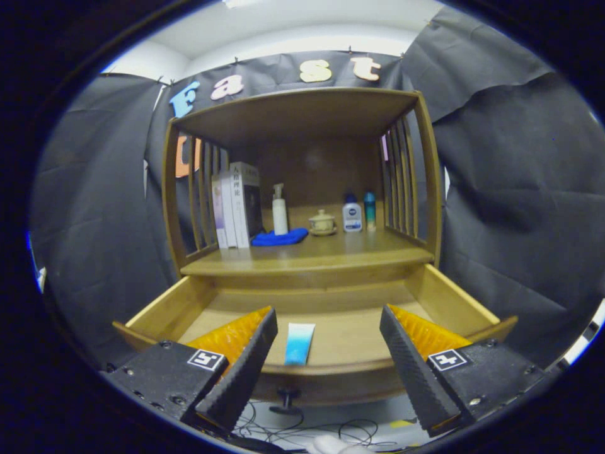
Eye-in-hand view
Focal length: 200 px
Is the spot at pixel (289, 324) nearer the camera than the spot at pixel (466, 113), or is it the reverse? The spot at pixel (289, 324)
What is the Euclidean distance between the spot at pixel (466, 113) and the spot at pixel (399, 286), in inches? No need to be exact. 34 inches
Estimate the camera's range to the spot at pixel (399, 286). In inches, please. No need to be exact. 17 inches
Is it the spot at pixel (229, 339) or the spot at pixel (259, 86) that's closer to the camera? The spot at pixel (229, 339)
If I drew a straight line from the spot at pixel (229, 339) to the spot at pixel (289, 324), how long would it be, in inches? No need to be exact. 11 inches
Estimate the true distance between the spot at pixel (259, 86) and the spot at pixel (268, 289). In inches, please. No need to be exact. 50 inches
